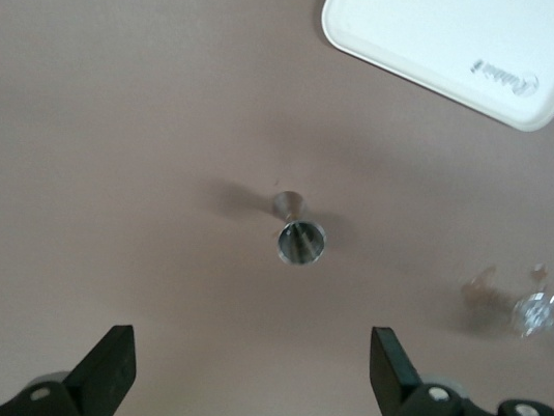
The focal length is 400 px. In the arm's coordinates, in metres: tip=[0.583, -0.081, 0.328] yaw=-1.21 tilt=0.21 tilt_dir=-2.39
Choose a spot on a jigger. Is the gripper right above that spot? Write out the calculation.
Jigger: pixel (300, 241)
Going straight down, the gripper lands at: (246, 174)
Gap right in the picture: about 0.052 m
Gap up in the picture: about -0.049 m
Picture right, in the arm's axes = (cos(yaw), sin(yaw)) = (cos(-1.21), sin(-1.21)) = (0.353, -0.936)
Picture up, in the arm's axes = (-sin(yaw), cos(yaw)) = (0.936, 0.353)
Move = gap right * picture right + gap up * picture up = 0.052 * (0.353, -0.936) + (-0.049) * (0.936, 0.353) = (-0.028, -0.066) m
Goal = tip + move = (0.583, -0.081) + (-0.028, -0.066) = (0.555, -0.147) m
Distance to move = sqrt((-0.028)^2 + (-0.066)^2) = 0.072 m
Lined up (within 0.02 m)? 0.072 >= 0.02, so no
